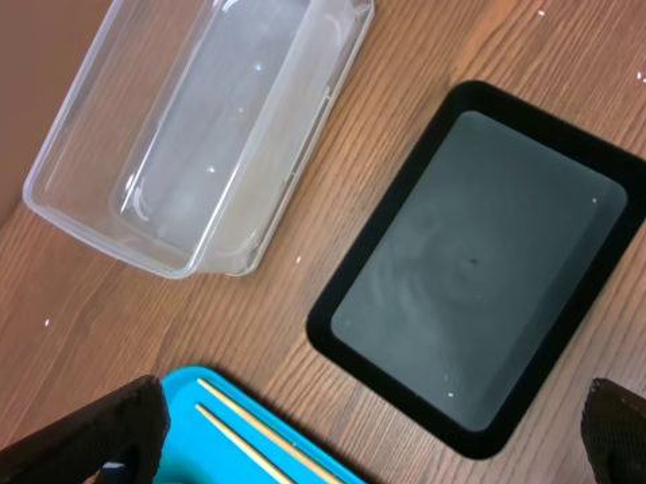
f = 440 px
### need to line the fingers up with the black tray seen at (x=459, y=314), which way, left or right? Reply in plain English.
To line up with the black tray seen at (x=459, y=314), the gripper must shift right.

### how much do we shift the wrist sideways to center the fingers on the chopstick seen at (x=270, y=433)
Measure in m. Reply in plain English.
Relative to the jaws, the side-to-side position of the chopstick seen at (x=270, y=433) is 0.095 m left.

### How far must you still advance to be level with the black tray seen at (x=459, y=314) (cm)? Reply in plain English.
The forward offset of the black tray seen at (x=459, y=314) from the gripper's fingertips along the gripper's axis is 25.2 cm.

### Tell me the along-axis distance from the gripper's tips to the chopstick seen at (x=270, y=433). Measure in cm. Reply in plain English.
The axial distance from the jaws to the chopstick seen at (x=270, y=433) is 21.6 cm.

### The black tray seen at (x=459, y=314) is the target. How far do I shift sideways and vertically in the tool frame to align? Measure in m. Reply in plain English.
To line the gripper up with the black tray seen at (x=459, y=314) in its own frame, it should move 0.075 m right and 0.148 m down.

